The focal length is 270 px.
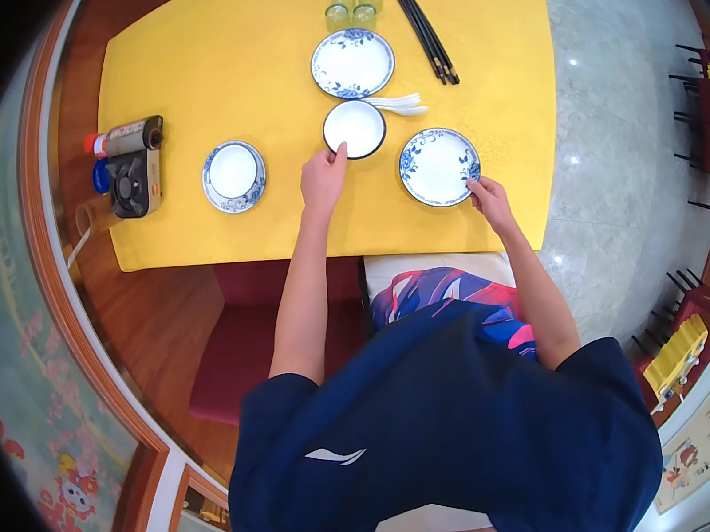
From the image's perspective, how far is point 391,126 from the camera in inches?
20.13

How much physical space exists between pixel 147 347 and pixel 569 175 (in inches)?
88.25

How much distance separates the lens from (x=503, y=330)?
35.3 cm

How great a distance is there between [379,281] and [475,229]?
10.13 inches

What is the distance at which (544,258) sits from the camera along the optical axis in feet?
4.476

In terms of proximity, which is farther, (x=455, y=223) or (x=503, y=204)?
(x=455, y=223)

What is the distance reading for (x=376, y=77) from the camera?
1.468 feet

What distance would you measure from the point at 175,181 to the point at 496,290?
776 mm

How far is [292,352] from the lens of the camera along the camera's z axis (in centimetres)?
37.1

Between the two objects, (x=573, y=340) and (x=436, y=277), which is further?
(x=436, y=277)

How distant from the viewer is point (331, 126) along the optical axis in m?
0.453

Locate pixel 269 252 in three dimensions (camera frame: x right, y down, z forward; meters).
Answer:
(-0.207, -0.033, 0.635)

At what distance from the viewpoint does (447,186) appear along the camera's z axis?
1.673ft

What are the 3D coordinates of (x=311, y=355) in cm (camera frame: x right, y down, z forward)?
(-6.4, 12.7, 37.5)

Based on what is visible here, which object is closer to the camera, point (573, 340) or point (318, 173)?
point (573, 340)

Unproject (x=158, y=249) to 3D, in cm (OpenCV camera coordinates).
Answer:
(-56.0, -5.0, 62.2)

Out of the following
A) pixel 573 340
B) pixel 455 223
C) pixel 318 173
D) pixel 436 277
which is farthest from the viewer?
pixel 455 223

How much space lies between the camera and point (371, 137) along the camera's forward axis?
45.6 cm

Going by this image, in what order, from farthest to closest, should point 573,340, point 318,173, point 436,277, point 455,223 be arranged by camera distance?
point 455,223 > point 436,277 > point 318,173 > point 573,340

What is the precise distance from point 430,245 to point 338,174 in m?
0.278

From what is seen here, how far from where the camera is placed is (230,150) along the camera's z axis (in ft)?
1.575

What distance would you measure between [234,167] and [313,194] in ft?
0.677

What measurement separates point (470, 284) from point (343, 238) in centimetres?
29.1
